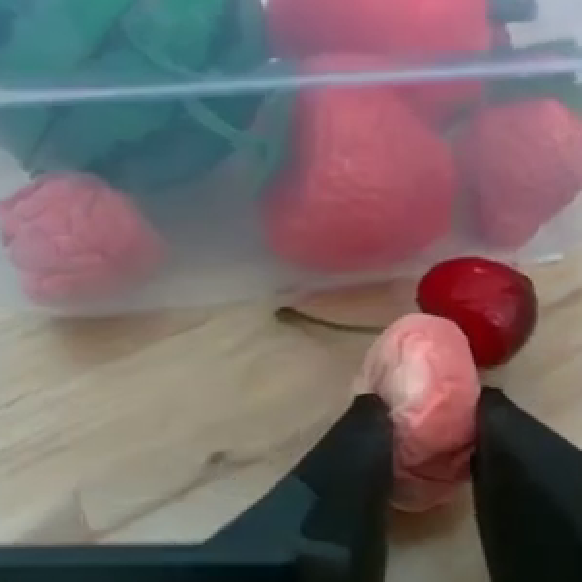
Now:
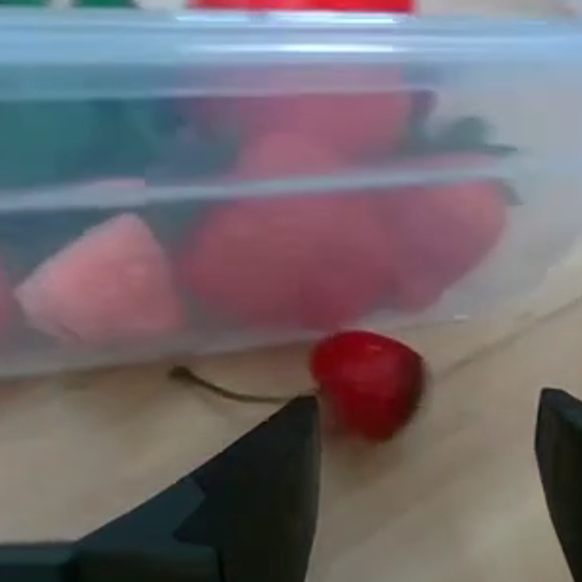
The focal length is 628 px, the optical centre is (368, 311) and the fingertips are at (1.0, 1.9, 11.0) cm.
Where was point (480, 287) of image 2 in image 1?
[570, 228]
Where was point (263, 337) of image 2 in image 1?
[361, 276]
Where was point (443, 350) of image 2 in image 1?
[543, 286]
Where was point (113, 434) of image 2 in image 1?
[229, 365]
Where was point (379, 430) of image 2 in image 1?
[490, 351]
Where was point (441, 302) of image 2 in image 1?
[535, 240]
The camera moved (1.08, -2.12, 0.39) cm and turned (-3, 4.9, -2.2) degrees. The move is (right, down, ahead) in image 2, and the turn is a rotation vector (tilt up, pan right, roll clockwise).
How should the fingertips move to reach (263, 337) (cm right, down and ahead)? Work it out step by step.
Match in image 1: (361, 276)
Lens distortion: small
Without the rotation = (361, 276) rotated by (3, -4.9, 2.2) degrees = (309, 241)
Parallax in y = 241 - 337 = -96 px
Pixels from centre = 241 - 311 = -70 px
Depth = (focal length × move down - pixels from centre × move ahead) / parallax = (628 × (-2.12) - (-70) × 0.39) / (-96) = (-1331.36 - (-27.3)) / (-96) = -1304.06 / (-96) = 13.6 cm
Right of the camera = (x - centre x) × depth / focal length = (263 - 368) × 13.6 / 628 = -2.3 cm
Down from the camera = (y - centre y) × depth / focal length = (337 - 311) × 13.6 / 628 = 0.6 cm
From the fingertips = (right, down, depth) - fingertips = (-2.3, 0.6, 13.6) - (1.0, 1.9, 11.0) = (-3.3, -1.3, 2.6) cm
Between the fingers? no
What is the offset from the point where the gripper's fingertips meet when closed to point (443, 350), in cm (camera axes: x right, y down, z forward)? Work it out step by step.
Match in image 1: (543, 286)
Lens distortion: small
Without the rotation = (543, 286) rotated by (3, -4.9, 2.2) degrees = (488, 259)
Parallax in y = 259 - 350 = -91 px
Pixels from centre = 259 - 311 = -52 px
Depth = (focal length × move down - pixels from centre × move ahead) / parallax = (628 × (-2.12) - (-52) × 0.39) / (-91) = (-1331.36 - (-20.28)) / (-91) = -1311.08 / (-91) = 14.4 cm
Right of the camera = (x - centre x) × depth / focal length = (443 - 368) × 14.4 / 628 = 1.7 cm
Down from the camera = (y - centre y) × depth / focal length = (350 - 311) × 14.4 / 628 = 0.9 cm
From the fingertips = (right, down, depth) - fingertips = (1.7, 0.9, 14.4) - (1.0, 1.9, 11.0) = (0.7, -1.0, 3.4) cm
Between the fingers? no
